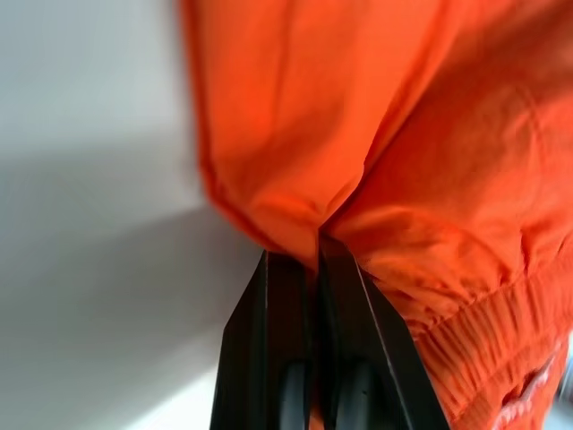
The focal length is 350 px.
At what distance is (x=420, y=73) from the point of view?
8.8 cm

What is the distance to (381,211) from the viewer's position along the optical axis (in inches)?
3.46

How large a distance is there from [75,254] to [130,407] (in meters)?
0.04

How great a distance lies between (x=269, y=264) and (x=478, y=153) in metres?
0.07

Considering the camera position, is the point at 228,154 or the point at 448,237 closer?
the point at 228,154

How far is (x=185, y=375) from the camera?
0.300ft

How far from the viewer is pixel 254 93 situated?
0.220 feet

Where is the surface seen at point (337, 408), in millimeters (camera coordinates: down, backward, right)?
(35, -63, 10)

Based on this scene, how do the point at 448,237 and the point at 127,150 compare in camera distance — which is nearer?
the point at 127,150

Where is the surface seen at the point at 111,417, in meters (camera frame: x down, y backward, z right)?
(0.047, -0.081, -0.039)

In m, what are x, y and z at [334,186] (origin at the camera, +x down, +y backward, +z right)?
(-0.006, -0.075, 0.011)

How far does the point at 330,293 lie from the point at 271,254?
0.01 m

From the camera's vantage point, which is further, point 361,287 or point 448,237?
point 448,237

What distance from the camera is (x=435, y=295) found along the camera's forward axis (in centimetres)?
9.4

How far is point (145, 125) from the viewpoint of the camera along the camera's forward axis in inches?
2.73

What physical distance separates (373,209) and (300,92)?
35 mm

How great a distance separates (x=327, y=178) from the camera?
0.240 feet

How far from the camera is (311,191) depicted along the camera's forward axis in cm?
7.2

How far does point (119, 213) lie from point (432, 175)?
75mm

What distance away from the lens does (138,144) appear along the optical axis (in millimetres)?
70
